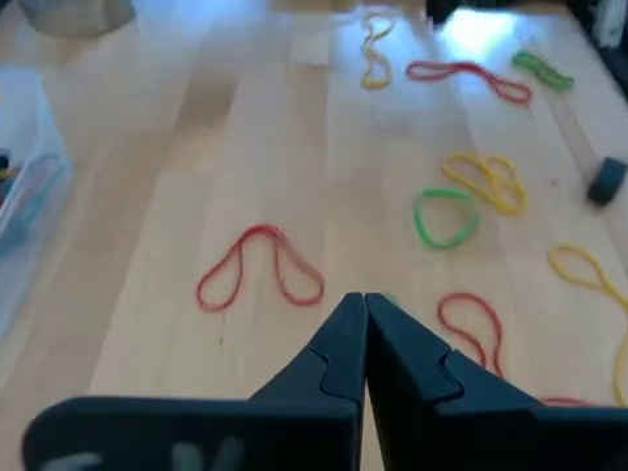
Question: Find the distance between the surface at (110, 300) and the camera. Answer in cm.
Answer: 28.6 cm.

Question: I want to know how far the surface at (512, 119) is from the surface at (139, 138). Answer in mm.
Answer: Just about 364 mm.

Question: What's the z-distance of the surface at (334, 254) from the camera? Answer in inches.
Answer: Maybe 12.6 in.

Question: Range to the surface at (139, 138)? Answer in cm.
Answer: Approximately 38.0 cm.

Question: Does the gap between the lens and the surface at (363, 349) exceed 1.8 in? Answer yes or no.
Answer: yes

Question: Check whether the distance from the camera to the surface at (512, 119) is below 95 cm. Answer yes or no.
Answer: yes

